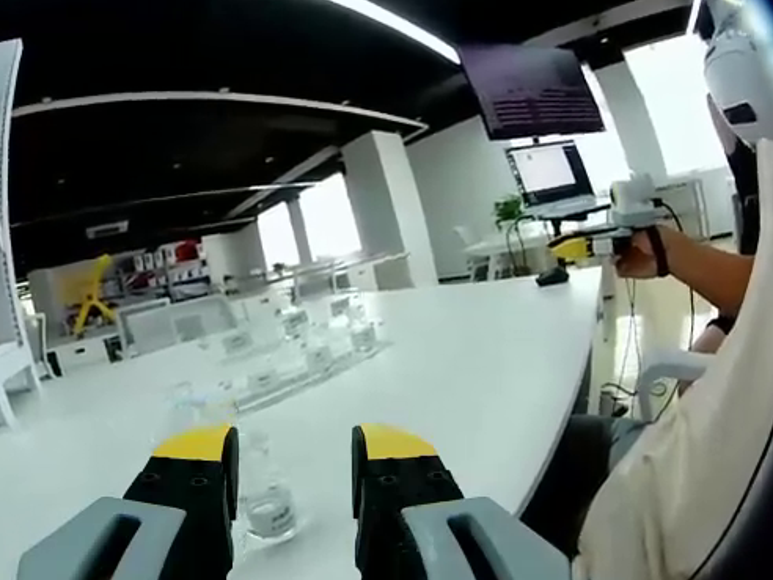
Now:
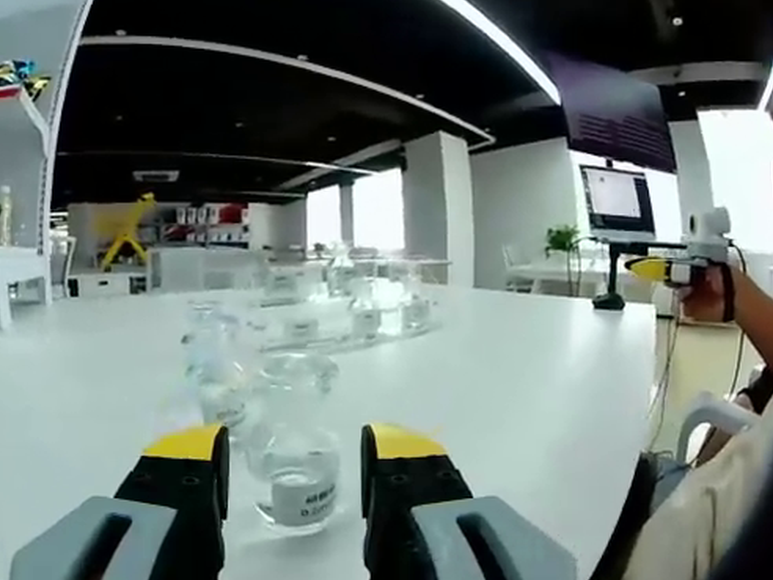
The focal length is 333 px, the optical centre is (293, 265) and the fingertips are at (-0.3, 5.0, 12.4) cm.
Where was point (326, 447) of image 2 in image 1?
[279, 483]
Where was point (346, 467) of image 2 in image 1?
[298, 492]
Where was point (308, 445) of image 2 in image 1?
[269, 483]
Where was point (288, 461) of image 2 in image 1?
[255, 497]
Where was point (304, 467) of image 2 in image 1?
[268, 498]
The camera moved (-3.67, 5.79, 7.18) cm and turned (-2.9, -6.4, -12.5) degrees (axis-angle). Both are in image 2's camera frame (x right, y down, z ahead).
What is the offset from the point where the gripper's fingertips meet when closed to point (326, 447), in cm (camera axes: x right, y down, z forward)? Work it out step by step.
In image 1: (279, 483)
Lens distortion: too large to triangulate
Depth by eye ≈ 13.7 cm
Right of the camera ≈ 1.5 cm
Down from the camera ≈ 8.4 cm
Offset = (right, down, depth) - fingertips = (1.5, 8.4, 13.7) - (-0.3, 5.0, 12.4) = (1.8, 3.4, 1.3) cm
Would closing now pinch that exact spot? no
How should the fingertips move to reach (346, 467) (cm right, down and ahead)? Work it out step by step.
In image 1: (298, 492)
Lens distortion: too large to triangulate
Depth by eye ≈ 18.9 cm
Right of the camera ≈ 3.5 cm
Down from the camera ≈ 13.4 cm
Offset = (right, down, depth) - fingertips = (3.5, 13.4, 18.9) - (-0.3, 5.0, 12.4) = (3.8, 8.4, 6.5) cm
Would closing now pinch that exact spot? no
